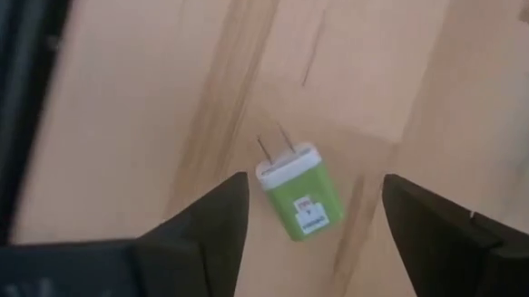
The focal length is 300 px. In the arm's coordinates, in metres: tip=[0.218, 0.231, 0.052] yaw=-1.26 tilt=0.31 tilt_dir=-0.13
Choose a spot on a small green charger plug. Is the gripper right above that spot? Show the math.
Small green charger plug: pixel (293, 176)
Going straight down, the gripper lands at: (303, 175)
Error right in the image: about -0.004 m
Error up in the image: about -0.001 m
Image right, in the arm's axes = (cos(yaw), sin(yaw)) = (cos(-1.26), sin(-1.26)) = (0.306, -0.952)
Image up, in the arm's axes = (-sin(yaw), cos(yaw)) = (0.952, 0.306)
Move = error right * image right + error up * image up = -0.004 * (0.306, -0.952) + (-0.001) * (0.952, 0.306) = (-0.002, 0.004) m
New position = tip + move = (0.218, 0.231) + (-0.002, 0.004) = (0.216, 0.235) m
Distance to move = sqrt((-0.002)^2 + 0.004^2) = 0.004 m
Lined up (within 0.02 m)? 0.004 < 0.02, so yes
